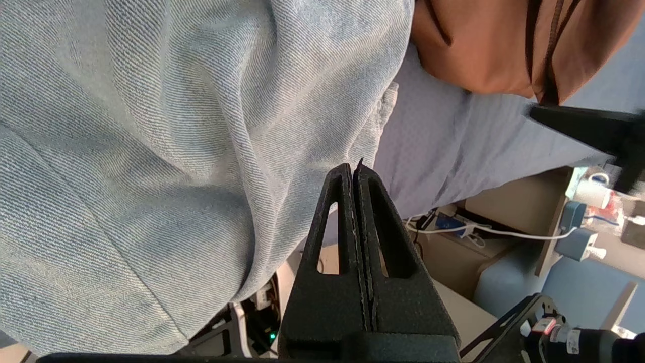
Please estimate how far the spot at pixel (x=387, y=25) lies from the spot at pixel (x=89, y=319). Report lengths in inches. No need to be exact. approximately 8 inches
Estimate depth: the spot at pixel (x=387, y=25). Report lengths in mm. approximately 179 millimetres
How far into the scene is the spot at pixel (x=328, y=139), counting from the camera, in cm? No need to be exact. approximately 20 centimetres
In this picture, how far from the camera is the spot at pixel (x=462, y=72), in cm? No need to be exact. approximately 26 centimetres
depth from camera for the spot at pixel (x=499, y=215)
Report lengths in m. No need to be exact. approximately 1.21 metres
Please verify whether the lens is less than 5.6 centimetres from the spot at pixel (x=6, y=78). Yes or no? no
